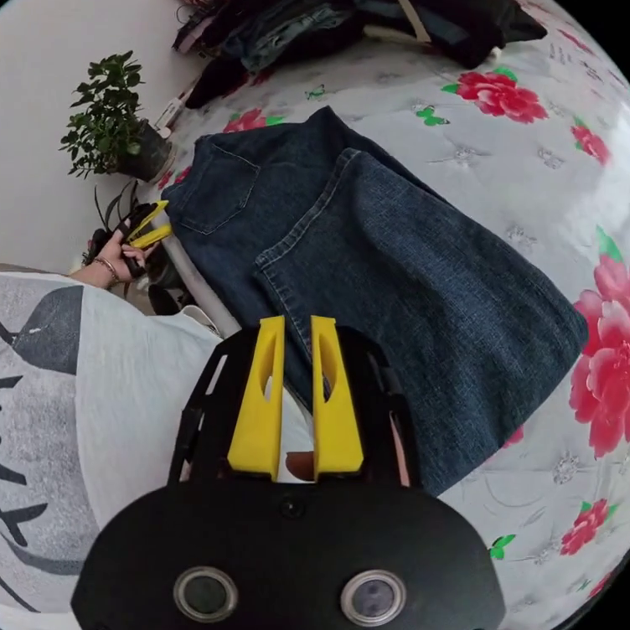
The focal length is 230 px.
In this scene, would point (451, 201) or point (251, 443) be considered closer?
point (251, 443)

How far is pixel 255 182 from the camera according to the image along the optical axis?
32.0 cm

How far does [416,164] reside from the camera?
0.228m

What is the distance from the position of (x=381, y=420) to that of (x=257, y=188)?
0.348 meters

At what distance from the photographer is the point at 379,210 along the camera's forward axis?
0.218m

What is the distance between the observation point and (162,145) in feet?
1.717

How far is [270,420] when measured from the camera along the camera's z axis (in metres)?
0.068

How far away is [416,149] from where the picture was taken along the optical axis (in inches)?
9.03

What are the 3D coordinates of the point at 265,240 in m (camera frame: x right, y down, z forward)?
(-0.063, -0.099, 0.295)

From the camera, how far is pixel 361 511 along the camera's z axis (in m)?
0.042

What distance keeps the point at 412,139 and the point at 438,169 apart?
2.34 inches

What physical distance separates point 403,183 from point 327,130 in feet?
0.466

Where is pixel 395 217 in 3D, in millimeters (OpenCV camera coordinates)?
(79, -93, 211)

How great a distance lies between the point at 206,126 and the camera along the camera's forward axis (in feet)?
1.709

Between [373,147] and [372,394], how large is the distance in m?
0.277

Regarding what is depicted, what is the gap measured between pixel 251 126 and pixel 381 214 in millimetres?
397

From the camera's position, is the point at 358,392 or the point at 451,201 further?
the point at 451,201

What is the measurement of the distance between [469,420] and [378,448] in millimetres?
160

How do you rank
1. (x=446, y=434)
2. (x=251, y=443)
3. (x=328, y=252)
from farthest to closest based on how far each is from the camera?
1. (x=328, y=252)
2. (x=446, y=434)
3. (x=251, y=443)

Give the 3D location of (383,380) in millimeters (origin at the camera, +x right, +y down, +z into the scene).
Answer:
(26, 24, 85)

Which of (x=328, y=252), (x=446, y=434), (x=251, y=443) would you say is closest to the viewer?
(x=251, y=443)

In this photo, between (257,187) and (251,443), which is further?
(257,187)

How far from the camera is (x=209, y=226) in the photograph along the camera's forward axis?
1.141ft
